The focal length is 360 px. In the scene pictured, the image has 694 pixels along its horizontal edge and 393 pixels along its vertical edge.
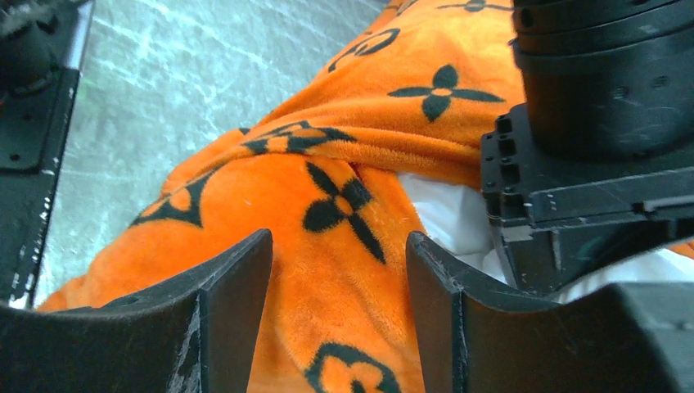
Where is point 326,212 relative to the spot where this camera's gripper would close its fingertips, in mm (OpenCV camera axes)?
(-8, -10, 30)

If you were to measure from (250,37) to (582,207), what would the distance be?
17.69 inches

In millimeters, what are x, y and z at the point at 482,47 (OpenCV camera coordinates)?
(86, -99, 236)

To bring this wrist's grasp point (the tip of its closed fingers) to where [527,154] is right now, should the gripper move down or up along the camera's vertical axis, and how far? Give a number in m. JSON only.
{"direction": "up", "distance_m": 0.035}

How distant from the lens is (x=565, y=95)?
114mm

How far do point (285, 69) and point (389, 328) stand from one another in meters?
0.384

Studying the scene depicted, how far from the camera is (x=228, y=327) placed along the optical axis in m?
0.097

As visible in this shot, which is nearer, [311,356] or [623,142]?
[623,142]

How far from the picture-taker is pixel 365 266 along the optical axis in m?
0.171

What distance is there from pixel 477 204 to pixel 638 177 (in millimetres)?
85

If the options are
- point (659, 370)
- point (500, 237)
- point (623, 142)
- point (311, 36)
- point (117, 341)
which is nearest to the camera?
point (659, 370)

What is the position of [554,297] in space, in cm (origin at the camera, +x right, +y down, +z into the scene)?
(10.4, 5.3, 18.3)

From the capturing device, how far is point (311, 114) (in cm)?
23.6

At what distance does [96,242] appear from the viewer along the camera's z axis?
0.297 metres

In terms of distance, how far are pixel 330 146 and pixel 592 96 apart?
0.127 m

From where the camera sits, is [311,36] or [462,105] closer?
[462,105]

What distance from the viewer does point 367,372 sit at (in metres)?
0.172

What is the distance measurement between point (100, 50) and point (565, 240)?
44.8 cm

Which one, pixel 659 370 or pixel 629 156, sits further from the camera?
pixel 629 156

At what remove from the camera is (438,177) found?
194mm

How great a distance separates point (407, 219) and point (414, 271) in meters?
0.058

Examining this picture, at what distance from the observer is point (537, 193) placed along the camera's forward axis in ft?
0.393

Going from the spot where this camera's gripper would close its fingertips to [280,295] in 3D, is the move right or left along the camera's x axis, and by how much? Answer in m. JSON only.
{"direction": "left", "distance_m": 0.028}

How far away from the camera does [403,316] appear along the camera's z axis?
0.167 metres

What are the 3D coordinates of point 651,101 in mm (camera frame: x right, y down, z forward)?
(89, -28, 104)

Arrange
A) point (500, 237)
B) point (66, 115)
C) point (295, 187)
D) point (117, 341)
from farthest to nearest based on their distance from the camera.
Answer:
point (66, 115), point (295, 187), point (500, 237), point (117, 341)

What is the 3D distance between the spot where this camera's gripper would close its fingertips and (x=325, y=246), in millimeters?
25
